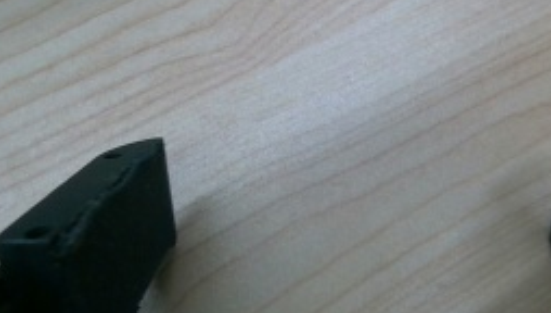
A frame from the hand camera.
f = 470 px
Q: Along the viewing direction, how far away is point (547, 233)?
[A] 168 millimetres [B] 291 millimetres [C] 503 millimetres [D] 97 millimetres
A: [D] 97 millimetres
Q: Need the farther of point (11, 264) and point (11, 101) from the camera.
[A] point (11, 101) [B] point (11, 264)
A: [A] point (11, 101)
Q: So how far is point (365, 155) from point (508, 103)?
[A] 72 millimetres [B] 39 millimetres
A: [B] 39 millimetres
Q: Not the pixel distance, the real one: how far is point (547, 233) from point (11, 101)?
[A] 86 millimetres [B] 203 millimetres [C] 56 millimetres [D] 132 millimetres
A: [D] 132 millimetres
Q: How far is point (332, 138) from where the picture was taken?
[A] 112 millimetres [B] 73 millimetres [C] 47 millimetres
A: [A] 112 millimetres
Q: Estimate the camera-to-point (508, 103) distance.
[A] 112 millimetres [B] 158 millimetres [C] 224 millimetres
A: [A] 112 millimetres
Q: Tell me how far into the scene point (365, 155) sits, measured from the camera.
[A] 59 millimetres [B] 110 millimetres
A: [B] 110 millimetres
